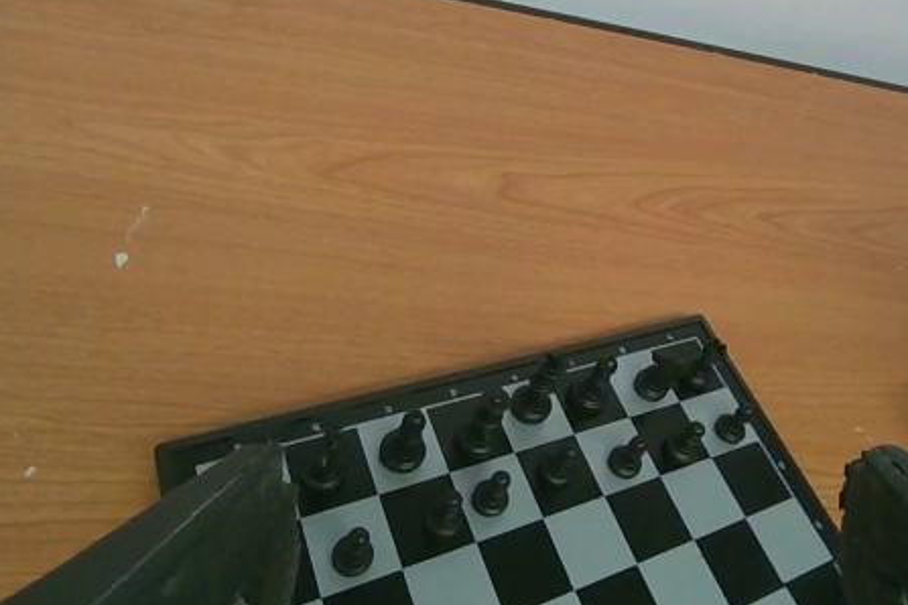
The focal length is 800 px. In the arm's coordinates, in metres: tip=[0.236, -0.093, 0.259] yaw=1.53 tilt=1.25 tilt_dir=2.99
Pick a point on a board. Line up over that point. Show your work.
Board: at (677, 577)
Where the gripper would land: below the image
Gap right in the image ≈ 0.123 m
Gap up in the image ≈ 0.089 m
Image right, in the arm's axes = (cos(yaw), sin(yaw)) = (cos(1.53), sin(1.53)) = (0.041, 0.999)
Image up, in the arm's axes = (-sin(yaw), cos(yaw)) = (-0.999, 0.041)
Move = gap right × image right + gap up × image up = 0.123 × (0.041, 0.999) + 0.089 × (-0.999, 0.041) = (-0.084, 0.127) m
Target = tip + move = (0.236, -0.093) + (-0.084, 0.127) = (0.152, 0.034) m
Distance to move = √((-0.084)² + 0.127²) = 0.152 m
Lined up before the move (within 0.02 m)? 0.152 ≥ 0.02, so no
